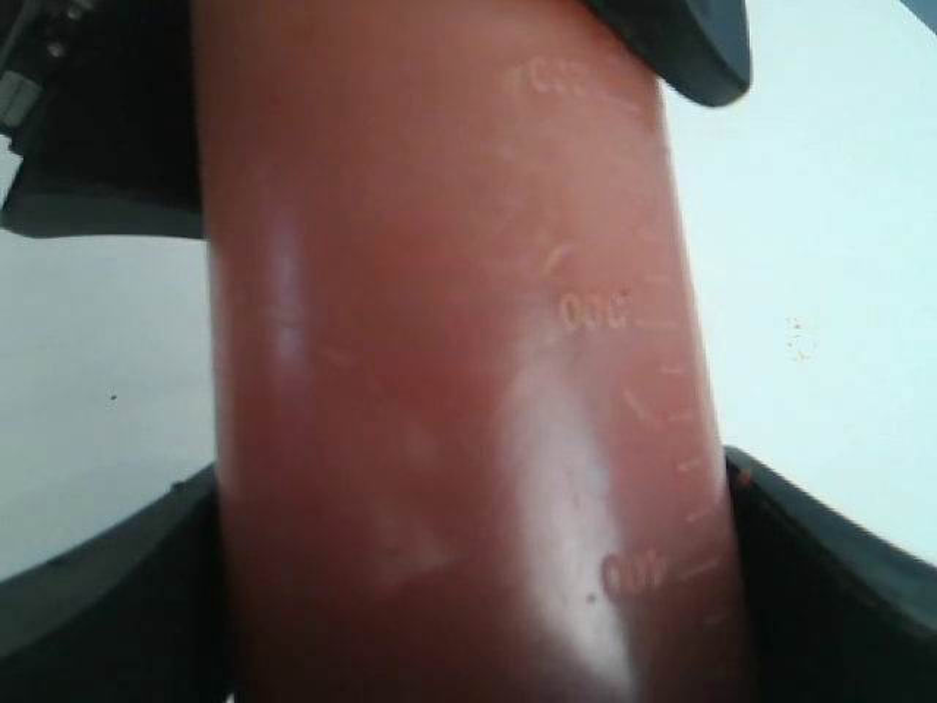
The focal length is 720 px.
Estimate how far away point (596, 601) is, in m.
0.069
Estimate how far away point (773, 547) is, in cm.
9.3
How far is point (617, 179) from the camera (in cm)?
9.2
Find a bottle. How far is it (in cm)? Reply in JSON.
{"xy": [453, 366], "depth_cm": 7.6}
